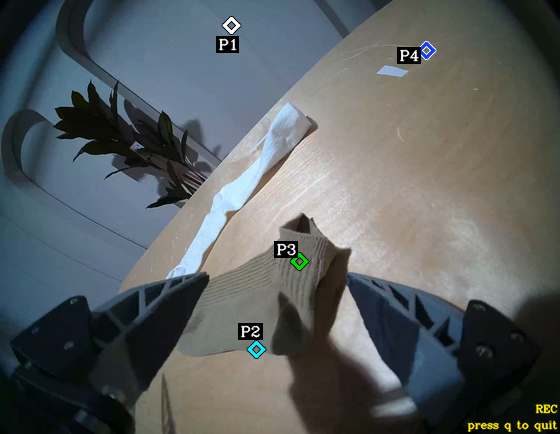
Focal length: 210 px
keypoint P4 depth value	17.3 cm.
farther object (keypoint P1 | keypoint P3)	Keypoint P1.
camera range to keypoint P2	13.7 cm.
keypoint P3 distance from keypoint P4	24.4 cm.
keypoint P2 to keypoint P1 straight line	165.8 cm.
